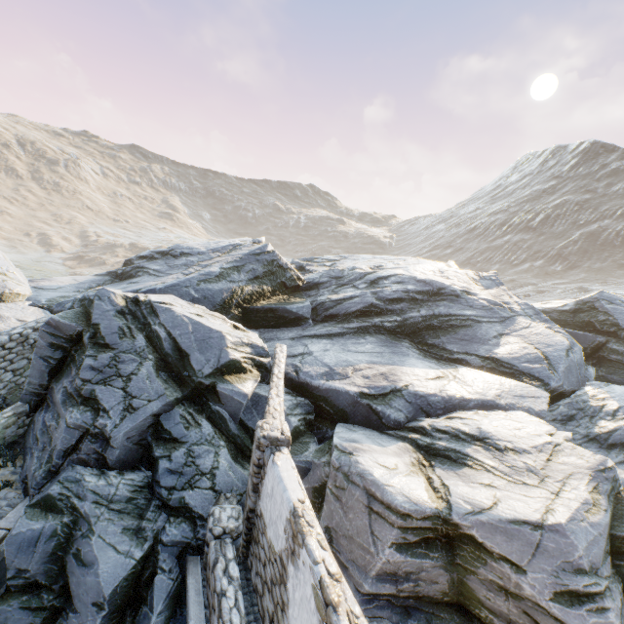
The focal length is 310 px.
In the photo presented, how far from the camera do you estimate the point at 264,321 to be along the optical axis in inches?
593

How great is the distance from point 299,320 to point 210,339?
6144 mm

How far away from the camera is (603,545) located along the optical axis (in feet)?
19.3

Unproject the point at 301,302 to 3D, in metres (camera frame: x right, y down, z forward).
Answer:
(-0.52, -0.47, 15.88)

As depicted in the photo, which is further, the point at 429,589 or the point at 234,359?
the point at 234,359

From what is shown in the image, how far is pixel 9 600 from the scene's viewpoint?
6.46 metres

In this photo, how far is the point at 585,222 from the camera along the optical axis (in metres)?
73.8

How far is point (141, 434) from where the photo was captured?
787 cm

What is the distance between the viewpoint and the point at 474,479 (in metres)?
7.35

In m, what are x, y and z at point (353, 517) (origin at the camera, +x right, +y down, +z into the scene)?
(0.96, 4.74, 7.21)

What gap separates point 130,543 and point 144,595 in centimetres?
111

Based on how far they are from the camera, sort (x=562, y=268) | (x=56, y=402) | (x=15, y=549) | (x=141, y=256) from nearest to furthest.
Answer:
(x=15, y=549)
(x=56, y=402)
(x=141, y=256)
(x=562, y=268)

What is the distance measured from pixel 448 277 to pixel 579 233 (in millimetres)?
77765

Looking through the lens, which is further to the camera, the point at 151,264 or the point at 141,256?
the point at 141,256

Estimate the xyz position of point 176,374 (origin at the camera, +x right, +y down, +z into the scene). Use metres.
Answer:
(-3.98, 1.85, 9.19)

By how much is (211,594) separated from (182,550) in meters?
1.45

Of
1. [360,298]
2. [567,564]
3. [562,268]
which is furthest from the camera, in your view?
[562,268]

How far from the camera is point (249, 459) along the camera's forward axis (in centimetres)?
890

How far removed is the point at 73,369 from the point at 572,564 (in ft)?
40.4

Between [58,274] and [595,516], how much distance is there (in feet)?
241

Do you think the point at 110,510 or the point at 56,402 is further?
the point at 56,402

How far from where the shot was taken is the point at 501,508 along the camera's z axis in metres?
6.38

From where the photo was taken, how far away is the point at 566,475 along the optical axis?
7.06m
